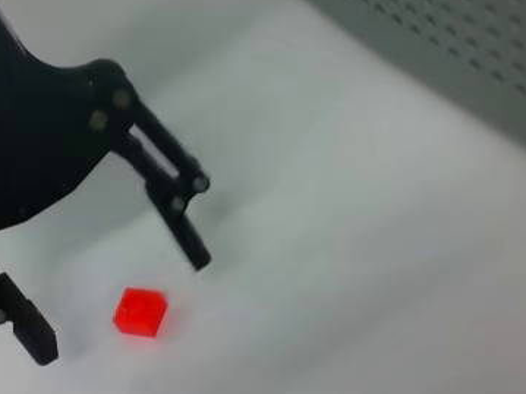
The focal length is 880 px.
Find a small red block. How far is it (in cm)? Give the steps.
Pixel: (142, 308)
Opposite edges: (133, 334), (147, 290)
Size in pixels = √((147 − 133)² + (334 − 290)²) = 46 px
Real size ≈ 1.8 cm
Depth = focal length × real size ÷ size in pixels = 880 × 1.8 ÷ 46 = 34.4 cm
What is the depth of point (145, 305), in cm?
34.4
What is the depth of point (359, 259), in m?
0.330
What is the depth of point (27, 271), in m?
0.390
